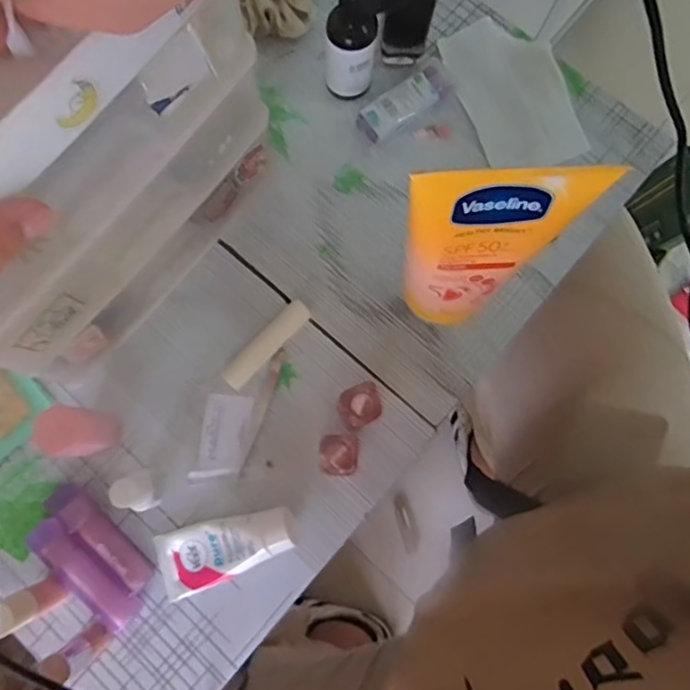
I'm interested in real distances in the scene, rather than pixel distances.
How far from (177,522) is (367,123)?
324mm

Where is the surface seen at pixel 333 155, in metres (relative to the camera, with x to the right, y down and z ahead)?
(-0.010, -0.151, 0.454)

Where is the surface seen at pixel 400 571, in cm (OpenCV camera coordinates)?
(8.5, 35.6, 92.4)

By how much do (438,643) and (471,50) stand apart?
439 millimetres

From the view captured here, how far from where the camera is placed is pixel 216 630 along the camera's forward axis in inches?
15.51

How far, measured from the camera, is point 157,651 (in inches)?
15.44

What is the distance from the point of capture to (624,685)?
0.770ft

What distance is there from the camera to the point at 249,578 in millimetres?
399

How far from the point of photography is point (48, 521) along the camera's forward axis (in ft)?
1.274

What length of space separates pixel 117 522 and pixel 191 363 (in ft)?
0.400

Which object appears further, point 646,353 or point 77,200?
point 646,353

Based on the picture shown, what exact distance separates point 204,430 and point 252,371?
0.055 metres

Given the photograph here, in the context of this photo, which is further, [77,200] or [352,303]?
[352,303]

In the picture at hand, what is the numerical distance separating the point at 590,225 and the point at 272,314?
0.832 ft

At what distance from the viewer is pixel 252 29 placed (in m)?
0.450

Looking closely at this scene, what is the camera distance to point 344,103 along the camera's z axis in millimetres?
460

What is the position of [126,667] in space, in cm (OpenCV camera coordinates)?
(-14.9, 21.8, 38.9)

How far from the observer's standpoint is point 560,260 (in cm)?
44.8

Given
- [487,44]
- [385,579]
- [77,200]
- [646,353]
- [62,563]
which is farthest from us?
[385,579]

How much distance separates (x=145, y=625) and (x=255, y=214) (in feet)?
1.001

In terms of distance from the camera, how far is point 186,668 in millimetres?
391

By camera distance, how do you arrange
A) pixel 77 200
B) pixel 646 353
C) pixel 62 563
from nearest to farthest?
pixel 77 200, pixel 62 563, pixel 646 353

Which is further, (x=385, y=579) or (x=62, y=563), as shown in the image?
(x=385, y=579)
